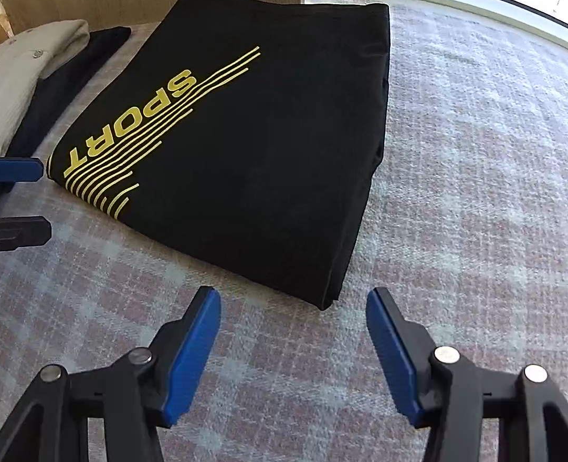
<question>What's the depth to the point at (93, 375)?</question>
<answer>73 mm</answer>
<question>What's the depth to the point at (54, 293)?</question>
<answer>160 mm</answer>
<question>What's the depth to the point at (198, 447)?</question>
<answer>121 mm</answer>
<question>What's the depth to the point at (474, 200)?</question>
<answer>167 mm</answer>
<question>What's the depth to the point at (378, 24)?</question>
<answer>189 mm</answer>
<question>What's the depth to the point at (58, 80)?</question>
<answer>259 mm</answer>
<question>Compute the depth of the point at (373, 312) in camera coordinates.</question>
<answer>106 mm</answer>
